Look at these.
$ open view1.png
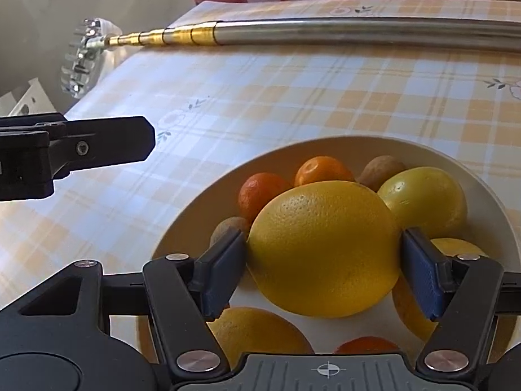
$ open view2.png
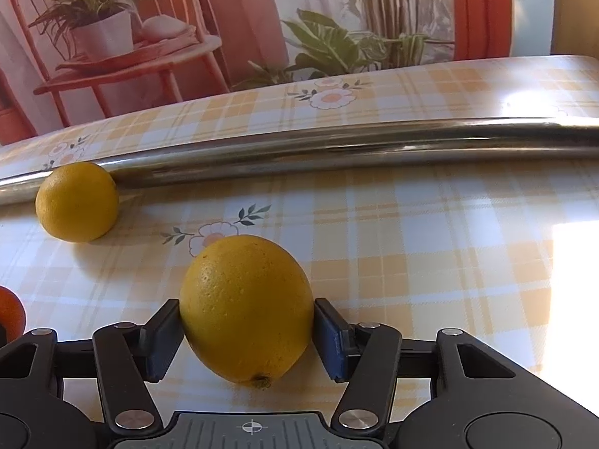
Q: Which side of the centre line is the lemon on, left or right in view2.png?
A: left
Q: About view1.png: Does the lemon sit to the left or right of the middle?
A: right
